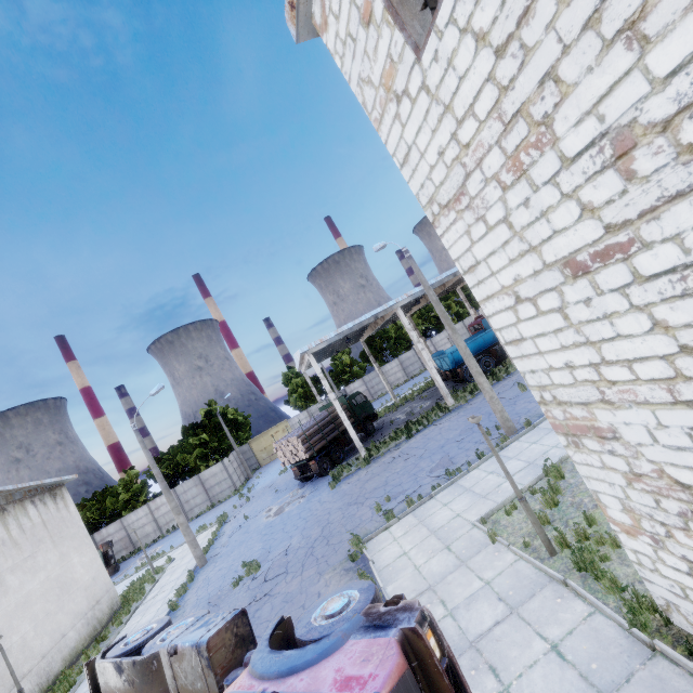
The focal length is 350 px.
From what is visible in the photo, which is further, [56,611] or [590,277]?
[56,611]

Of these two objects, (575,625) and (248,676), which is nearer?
(248,676)

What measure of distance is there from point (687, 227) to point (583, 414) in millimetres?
2731

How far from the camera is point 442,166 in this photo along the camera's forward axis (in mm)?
4766

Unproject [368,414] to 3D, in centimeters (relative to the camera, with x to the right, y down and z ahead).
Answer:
(185, 563, 2881)

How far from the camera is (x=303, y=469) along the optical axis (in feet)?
79.3

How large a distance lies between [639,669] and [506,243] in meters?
6.13

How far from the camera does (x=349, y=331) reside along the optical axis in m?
23.3

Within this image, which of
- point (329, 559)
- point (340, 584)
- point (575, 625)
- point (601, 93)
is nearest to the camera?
point (601, 93)

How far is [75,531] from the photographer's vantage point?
19.6m

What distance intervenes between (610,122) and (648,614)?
668 centimetres

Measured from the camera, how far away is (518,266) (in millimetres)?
4426

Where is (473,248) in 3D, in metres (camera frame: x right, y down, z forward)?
(1.84, -1.42, 5.00)

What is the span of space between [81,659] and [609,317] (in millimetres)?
23359

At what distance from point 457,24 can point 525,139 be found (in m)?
1.39

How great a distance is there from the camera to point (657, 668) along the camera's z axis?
469 centimetres

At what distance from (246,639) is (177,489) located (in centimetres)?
3655

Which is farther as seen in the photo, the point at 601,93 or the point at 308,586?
the point at 308,586

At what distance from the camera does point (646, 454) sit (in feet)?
13.3

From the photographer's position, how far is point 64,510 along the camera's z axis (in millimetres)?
19641

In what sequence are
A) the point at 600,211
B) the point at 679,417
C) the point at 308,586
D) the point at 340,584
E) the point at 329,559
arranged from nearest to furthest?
the point at 600,211 → the point at 679,417 → the point at 340,584 → the point at 308,586 → the point at 329,559

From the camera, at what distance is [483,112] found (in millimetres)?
3799

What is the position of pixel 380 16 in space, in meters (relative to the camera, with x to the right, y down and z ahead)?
(0.44, -4.24, 4.46)
